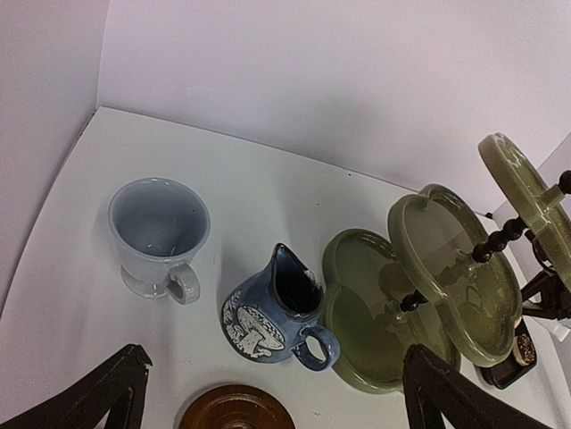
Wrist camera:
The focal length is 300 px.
From the wrist camera's view, if the gripper slides right, is it moving toward or away from the cup?
Answer:
Away from
In normalised coordinates running from -1 at the left edge to +1 at the right edge, is the cup's horizontal coordinate negative or positive?
Answer:
Negative
